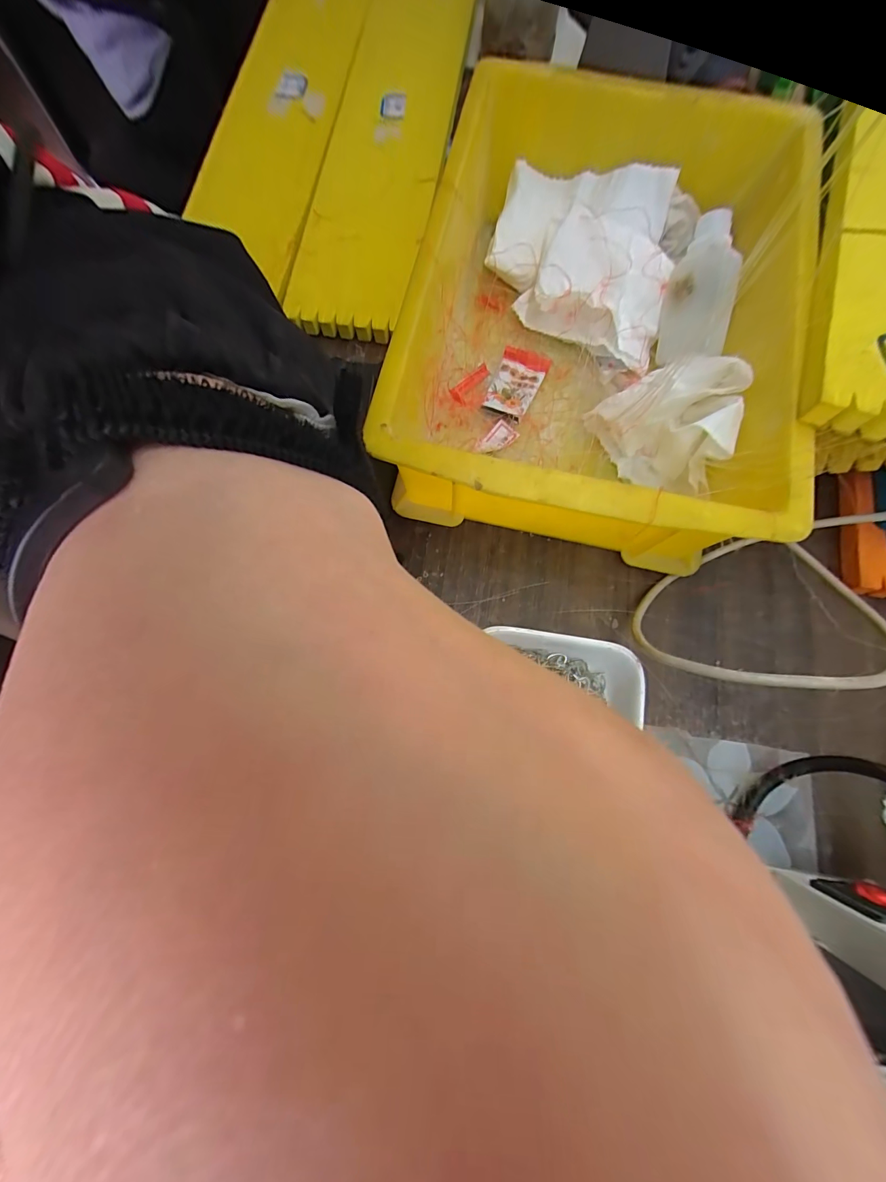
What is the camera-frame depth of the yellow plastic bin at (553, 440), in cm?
21.8
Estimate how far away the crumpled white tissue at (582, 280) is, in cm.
24.3
